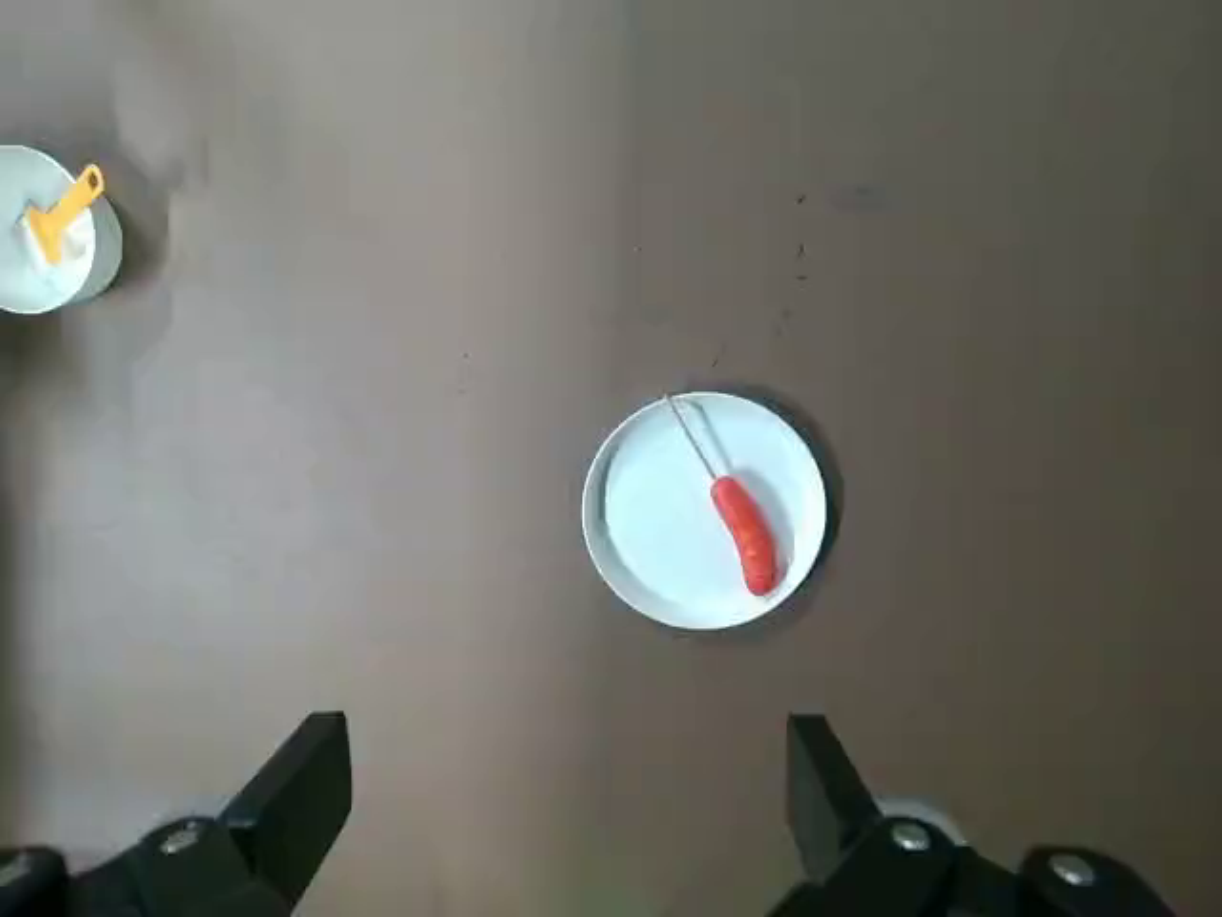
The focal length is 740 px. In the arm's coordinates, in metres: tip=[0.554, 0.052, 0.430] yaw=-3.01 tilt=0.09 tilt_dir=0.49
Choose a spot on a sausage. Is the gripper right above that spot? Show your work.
Sausage: pixel (745, 535)
Spot straight below the gripper: (649, 453)
Gap right in the picture ≈ 0.072 m
Gap up in the picture ≈ -0.059 m
Picture right, in the arm's axes = (cos(yaw), sin(yaw)) = (cos(-3.01), sin(-3.01)) = (-0.991, -0.131)
Picture up, in the arm's axes = (-sin(yaw), cos(yaw)) = (0.131, -0.991)
Move = gap right · picture right + gap up · picture up = 0.072 · (-0.991, -0.131) + (-0.059) · (0.131, -0.991) = (-0.079, 0.049) m
New position = tip + move = (0.554, 0.052) + (-0.079, 0.049) = (0.475, 0.101) m
Length of the move = √((-0.079)² + 0.049²) = 0.093 m
Lined up (within 0.02 m)? 0.093 ≥ 0.02, so no
